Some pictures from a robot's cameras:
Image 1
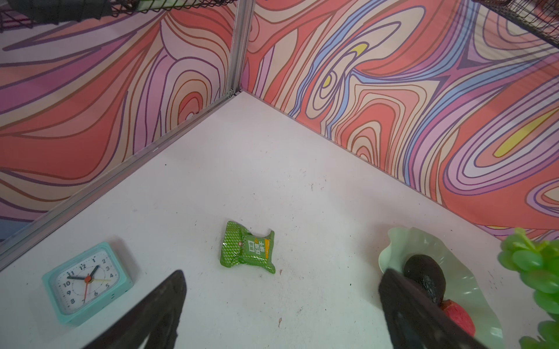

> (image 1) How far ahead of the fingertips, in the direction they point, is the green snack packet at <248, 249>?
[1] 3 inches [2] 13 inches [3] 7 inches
3
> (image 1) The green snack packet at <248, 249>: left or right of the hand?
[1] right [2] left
2
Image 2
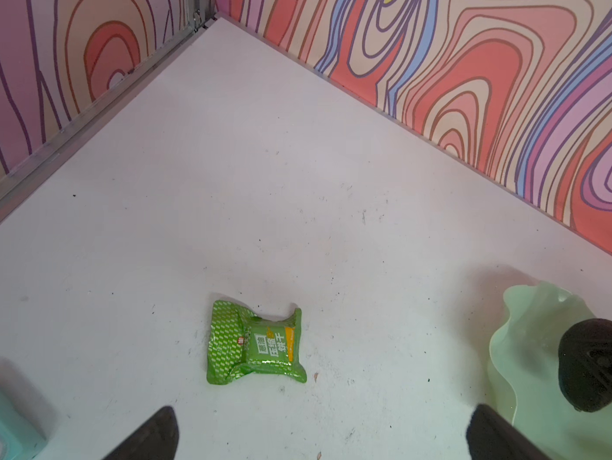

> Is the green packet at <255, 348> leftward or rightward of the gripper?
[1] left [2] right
1
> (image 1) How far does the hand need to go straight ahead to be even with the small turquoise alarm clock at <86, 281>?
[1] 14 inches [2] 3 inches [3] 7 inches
2
